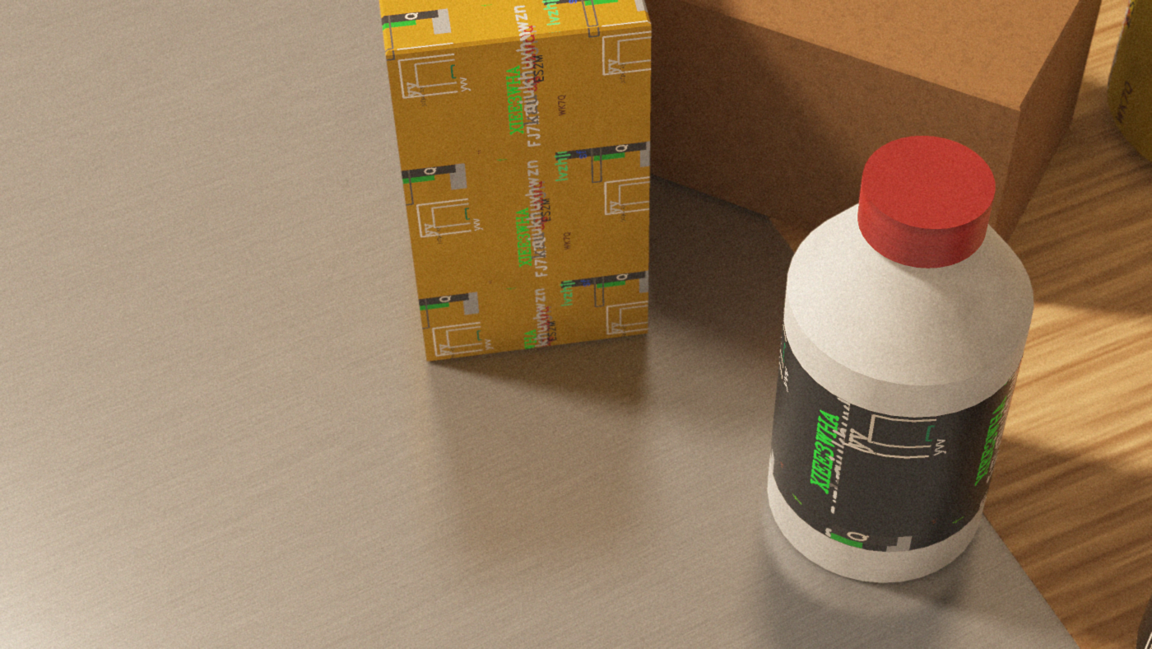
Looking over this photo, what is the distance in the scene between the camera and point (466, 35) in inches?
17.92

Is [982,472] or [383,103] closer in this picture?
[982,472]

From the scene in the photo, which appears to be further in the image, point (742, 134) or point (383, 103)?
point (383, 103)

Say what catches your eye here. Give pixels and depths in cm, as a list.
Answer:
- bottle (897,367): 42.5 cm

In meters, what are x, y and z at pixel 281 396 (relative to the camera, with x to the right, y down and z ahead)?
(-0.087, 0.021, 0.536)

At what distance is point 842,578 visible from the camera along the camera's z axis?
491mm

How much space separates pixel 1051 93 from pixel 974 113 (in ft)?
0.143

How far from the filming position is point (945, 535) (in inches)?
18.84

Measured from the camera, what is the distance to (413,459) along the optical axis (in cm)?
52.0

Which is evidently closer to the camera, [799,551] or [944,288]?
[944,288]

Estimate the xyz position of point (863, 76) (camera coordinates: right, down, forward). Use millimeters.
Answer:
(82, -70, 517)

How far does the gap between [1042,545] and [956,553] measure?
0.081 ft

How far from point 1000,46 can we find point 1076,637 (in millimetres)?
165

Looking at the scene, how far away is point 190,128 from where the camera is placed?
2.008 feet

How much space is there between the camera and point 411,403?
0.534m

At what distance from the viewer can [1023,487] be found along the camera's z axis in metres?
0.508

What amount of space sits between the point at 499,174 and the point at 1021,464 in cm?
16.8

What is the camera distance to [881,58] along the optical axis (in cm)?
51.2
